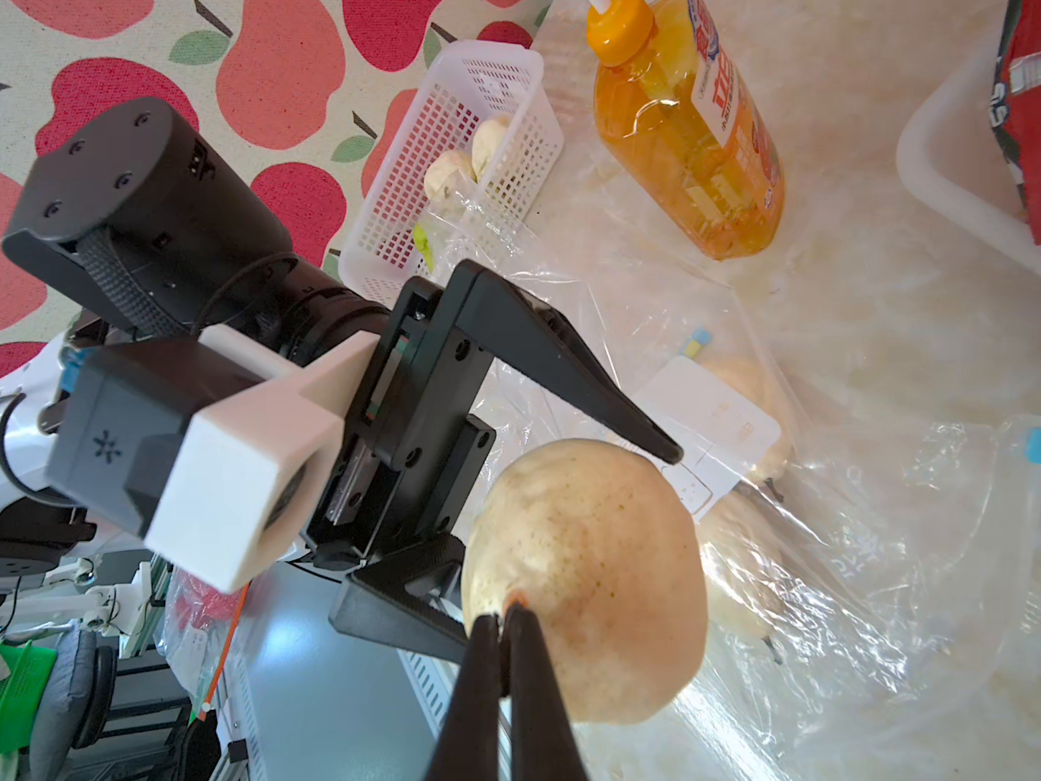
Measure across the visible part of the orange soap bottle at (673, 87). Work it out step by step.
Real size: about 9.1 cm
Opposite edges: (597, 125), (729, 61)
Size in the image = sqrt((729 - 597)^2 + (125 - 61)^2) = 147 px
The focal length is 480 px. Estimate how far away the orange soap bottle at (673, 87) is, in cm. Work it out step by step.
Depth = focal length * real size / size in the image = 480 * 9.1 / 147 = 29.7 cm
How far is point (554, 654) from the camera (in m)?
0.102
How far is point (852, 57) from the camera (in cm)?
39.7
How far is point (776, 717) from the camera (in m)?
0.322
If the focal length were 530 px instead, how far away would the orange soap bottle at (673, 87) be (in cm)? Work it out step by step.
Depth = focal length * real size / size in the image = 530 * 9.1 / 147 = 32.8 cm
